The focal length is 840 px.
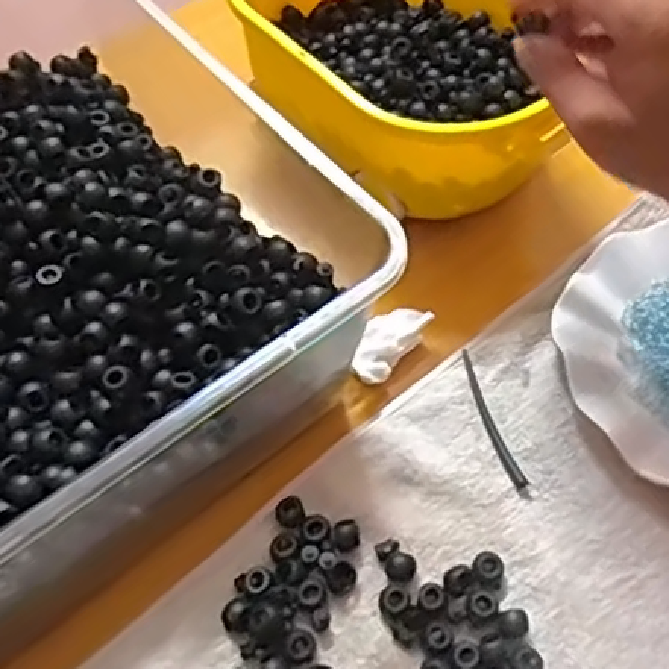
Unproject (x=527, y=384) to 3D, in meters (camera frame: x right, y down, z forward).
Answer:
(0.112, 0.029, 0.485)

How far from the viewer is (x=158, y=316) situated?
0.445 meters

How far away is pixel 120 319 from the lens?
433 mm

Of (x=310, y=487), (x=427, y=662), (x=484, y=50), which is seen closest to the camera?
(x=427, y=662)

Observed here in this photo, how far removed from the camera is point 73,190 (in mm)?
446

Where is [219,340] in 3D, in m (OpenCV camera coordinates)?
(-0.056, 0.002, 0.429)

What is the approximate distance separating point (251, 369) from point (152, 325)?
0.126 metres

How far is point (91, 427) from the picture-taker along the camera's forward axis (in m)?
0.422

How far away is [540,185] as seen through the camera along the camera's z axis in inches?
22.22

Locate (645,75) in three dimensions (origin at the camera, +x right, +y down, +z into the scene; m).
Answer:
(0.132, -0.110, 0.341)

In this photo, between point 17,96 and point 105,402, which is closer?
point 105,402

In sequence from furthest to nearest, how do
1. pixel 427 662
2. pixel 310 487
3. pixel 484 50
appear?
pixel 484 50
pixel 310 487
pixel 427 662

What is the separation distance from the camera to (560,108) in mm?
375

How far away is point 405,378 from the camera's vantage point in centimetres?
49.7

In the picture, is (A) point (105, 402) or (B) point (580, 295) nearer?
(A) point (105, 402)

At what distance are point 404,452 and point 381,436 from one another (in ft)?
0.052

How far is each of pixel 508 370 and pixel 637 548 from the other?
0.117 meters

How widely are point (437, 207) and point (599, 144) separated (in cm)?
15.6

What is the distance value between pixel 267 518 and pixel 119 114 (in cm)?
24.7

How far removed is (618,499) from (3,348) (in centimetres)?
32.6

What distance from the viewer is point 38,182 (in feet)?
1.506

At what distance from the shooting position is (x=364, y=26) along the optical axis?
1.913ft

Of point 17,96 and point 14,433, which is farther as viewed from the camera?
point 17,96
